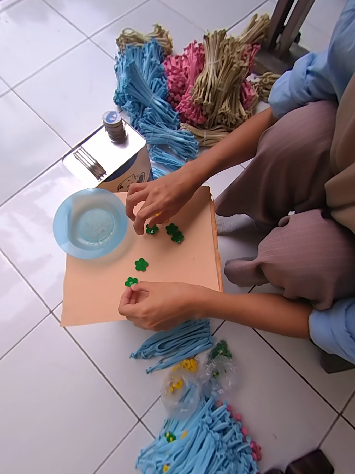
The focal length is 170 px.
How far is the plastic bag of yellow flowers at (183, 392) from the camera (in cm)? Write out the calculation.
Opposite edges: (184, 359), (184, 419)
Physical span ≈ 16.0 cm
Apparent span = 419 - 359 = 60 px
Depth = focal length × physical span / apparent span = 170 × 16.0 / 60 = 45.3 cm
